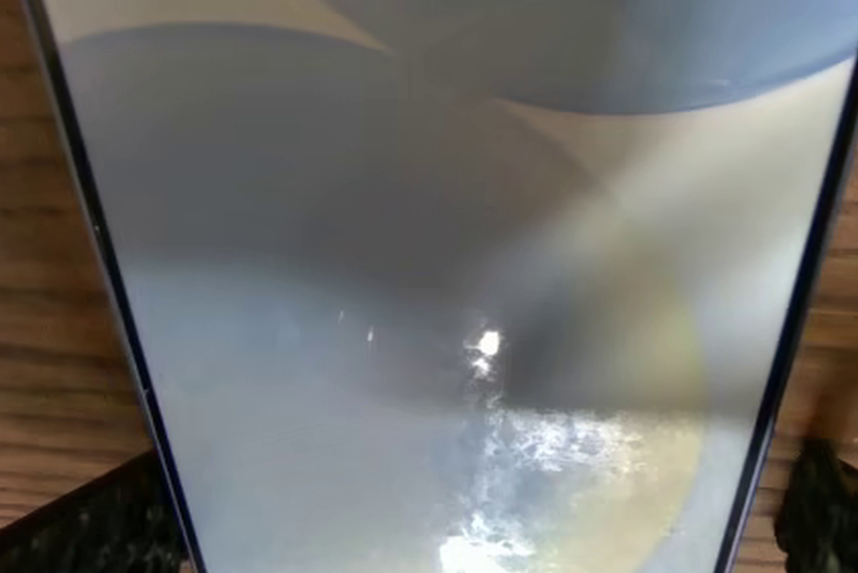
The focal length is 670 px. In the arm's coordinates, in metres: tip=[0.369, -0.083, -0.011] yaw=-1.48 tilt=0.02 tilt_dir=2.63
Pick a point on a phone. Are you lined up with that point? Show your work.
Phone: at (461, 109)
Where the gripper would land: (490, 486)
Gap right in the picture ≈ -0.003 m
Gap up in the picture ≈ 0.056 m
Picture right, in the arm's axes = (cos(yaw), sin(yaw)) = (cos(-1.48), sin(-1.48)) = (0.091, -0.996)
Picture up, in the arm's axes = (-sin(yaw), cos(yaw)) = (0.996, 0.091)
Move = gap right × picture right + gap up × picture up = -0.003 × (0.091, -0.996) + 0.056 × (0.996, 0.091) = (0.056, 0.008) m
New position = tip + move = (0.369, -0.083) + (0.056, 0.008) = (0.425, -0.075) m
Length of the move = √(0.056² + 0.008²) = 0.057 m
Lined up (within 0.02 m)? 0.057 ≥ 0.02, so no
